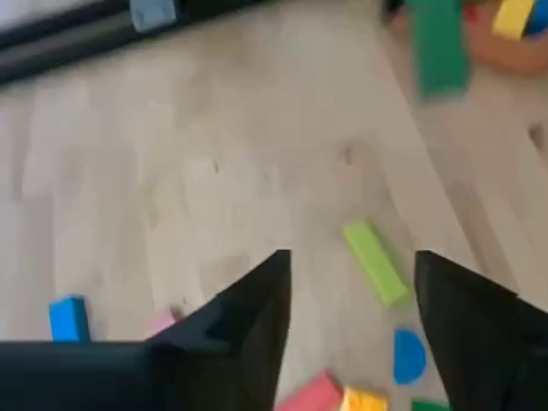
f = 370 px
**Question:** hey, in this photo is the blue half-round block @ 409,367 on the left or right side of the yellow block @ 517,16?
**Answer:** Left.

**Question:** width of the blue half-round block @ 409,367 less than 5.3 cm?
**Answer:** Yes.

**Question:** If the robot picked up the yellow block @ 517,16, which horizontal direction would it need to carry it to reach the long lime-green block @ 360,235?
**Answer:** Left.

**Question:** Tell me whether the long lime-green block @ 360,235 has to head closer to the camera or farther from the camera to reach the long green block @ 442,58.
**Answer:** Closer.

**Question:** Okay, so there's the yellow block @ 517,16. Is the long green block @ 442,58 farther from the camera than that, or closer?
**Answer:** Closer.

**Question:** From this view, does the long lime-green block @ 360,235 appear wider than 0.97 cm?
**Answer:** Yes.

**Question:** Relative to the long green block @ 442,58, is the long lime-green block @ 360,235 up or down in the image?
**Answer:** Down.

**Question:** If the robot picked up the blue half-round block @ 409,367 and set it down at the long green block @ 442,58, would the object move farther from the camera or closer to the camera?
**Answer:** Closer.

